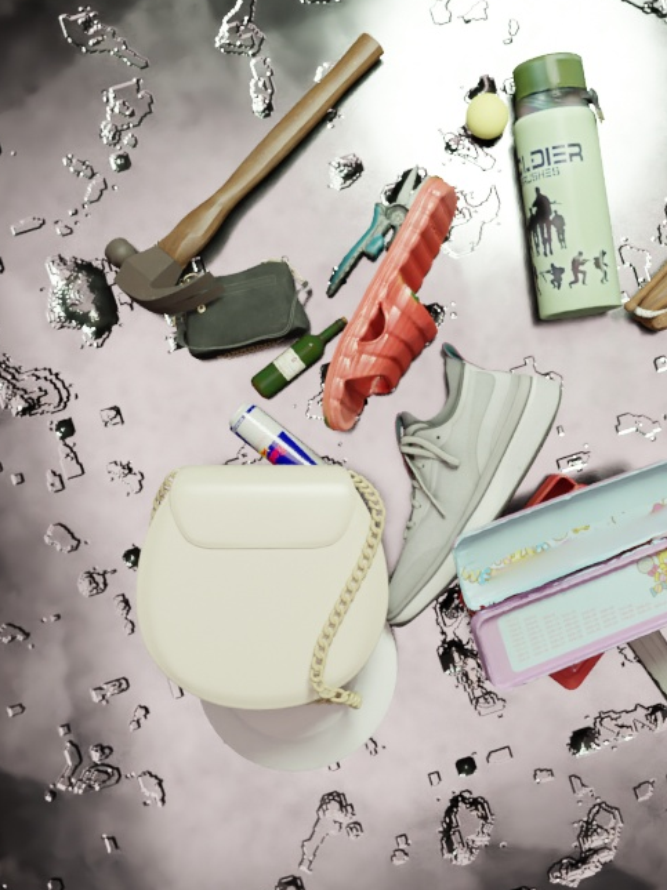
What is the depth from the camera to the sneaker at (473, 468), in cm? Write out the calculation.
Edges: (544, 374), (388, 623)
Real size across the view ≈ 26.4 cm
Size in the image = √((544 - 388)² + (623 - 374)²) = 294 px
Focal length ≈ 1270 px
Distance = focal length · real size / size in the image = 1270 · 26.4 / 294 = 114.0 cm
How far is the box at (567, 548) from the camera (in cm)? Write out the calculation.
Edges: (459, 567), (666, 476)
Real size across the view ≈ 21.5 cm
Size in the image = √((666 - 459)² + (567 - 476)²) = 226 px
Distance = focal length · real size / size in the image = 1270 · 21.5 / 226 = 120.8 cm
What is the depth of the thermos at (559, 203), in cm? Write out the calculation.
Edges: (548, 54), (578, 316)
Real size across the view ≈ 23.8 cm
Size in the image = √((578 - 548)² + (316 - 54)²) = 264 px
Distance = focal length · real size / size in the image = 1270 · 23.8 / 264 = 114.5 cm
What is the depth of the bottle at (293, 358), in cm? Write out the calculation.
Edges: (257, 392), (346, 319)
Real size across the view ≈ 10.6 cm
Size in the image = √((346 - 257)² + (392 - 319)²) = 115 px
Distance = focal length · real size / size in the image = 1270 · 10.6 / 115 = 117.1 cm
